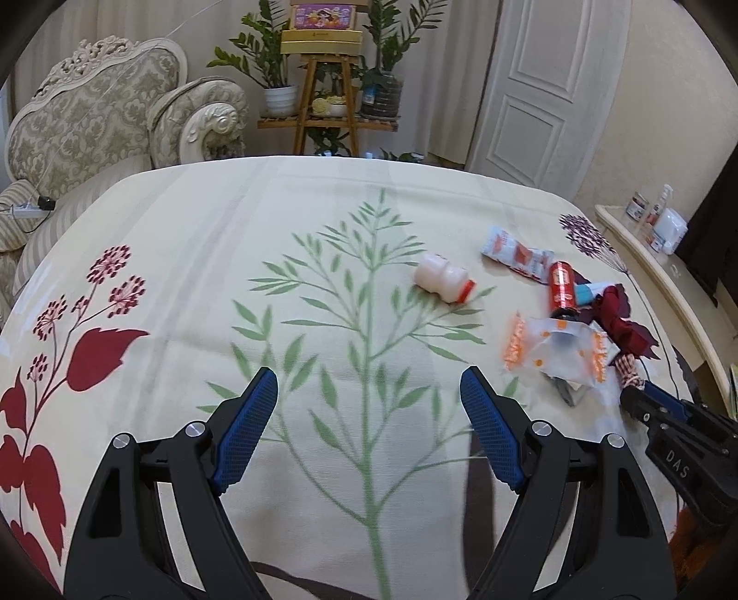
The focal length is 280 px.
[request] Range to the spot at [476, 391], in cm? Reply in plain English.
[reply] The distance between the lens and the spot at [476, 391] is 10 cm.
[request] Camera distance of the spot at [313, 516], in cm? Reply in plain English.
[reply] From where the picture was taken, the spot at [313, 516] is about 10 cm away.
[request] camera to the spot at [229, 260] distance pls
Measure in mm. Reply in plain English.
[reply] Along the camera's viewing axis, the spot at [229, 260] is 196 mm out.
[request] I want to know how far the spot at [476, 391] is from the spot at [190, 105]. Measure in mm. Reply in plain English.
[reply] A straight line from the spot at [476, 391] to the spot at [190, 105] would be 936 mm long.
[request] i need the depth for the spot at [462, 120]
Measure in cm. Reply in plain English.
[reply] Along the camera's viewing axis, the spot at [462, 120] is 167 cm out.
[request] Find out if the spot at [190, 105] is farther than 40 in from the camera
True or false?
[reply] false
